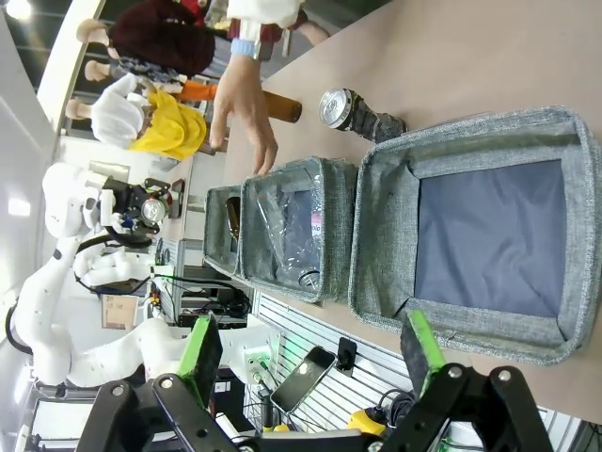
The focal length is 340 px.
Identify whichever of the point at (359,194) and the point at (198,380) lies farther from the camera.
Answer: The point at (359,194) is farther.
Identify whichever of the point at (516,199) and the point at (20,144) lies farther from the camera.
Answer: The point at (20,144) is farther.
Identify whichever of the black can near (362,113) and the point at (150,58) lies farther from the camera.
Answer: The point at (150,58) is farther.
Identify whichever of the point at (584,369) and the point at (442,141) lies farther from the camera.
Answer: The point at (442,141) is farther.
Estimate the real-world distance between the point at (150,58) and the black can near (362,113). I need it in cm.
Answer: roughly 175 cm
